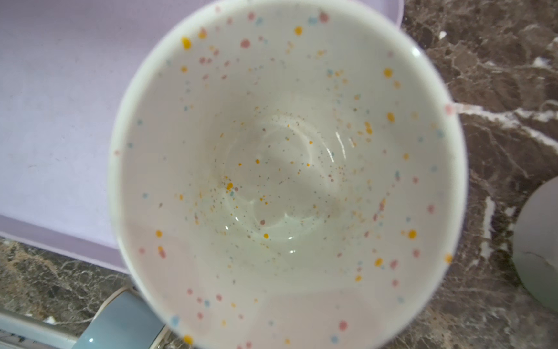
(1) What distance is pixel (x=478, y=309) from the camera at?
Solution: Roughly 15.4 cm.
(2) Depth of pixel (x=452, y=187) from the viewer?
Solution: I'd estimate 5.2 cm.
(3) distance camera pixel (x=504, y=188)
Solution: It's about 15.4 cm away.
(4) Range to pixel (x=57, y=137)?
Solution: Somewhere near 14.5 cm.
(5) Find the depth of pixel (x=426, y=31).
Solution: Around 15.4 cm.
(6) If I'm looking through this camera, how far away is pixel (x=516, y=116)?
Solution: 15.4 cm.
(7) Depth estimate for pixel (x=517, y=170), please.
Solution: Looks like 15.4 cm.
